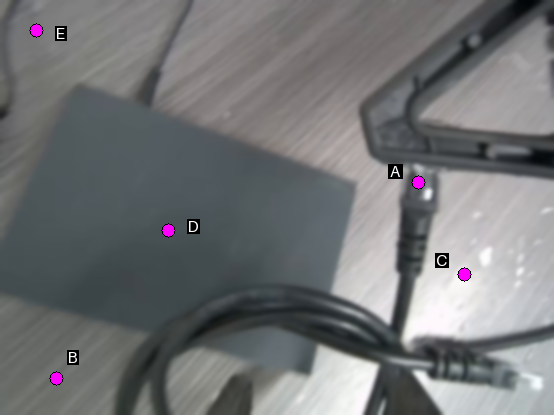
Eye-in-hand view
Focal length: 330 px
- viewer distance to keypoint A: 0.089 m
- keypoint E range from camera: 0.216 m
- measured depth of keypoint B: 0.187 m
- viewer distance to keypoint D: 0.178 m
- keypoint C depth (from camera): 0.213 m
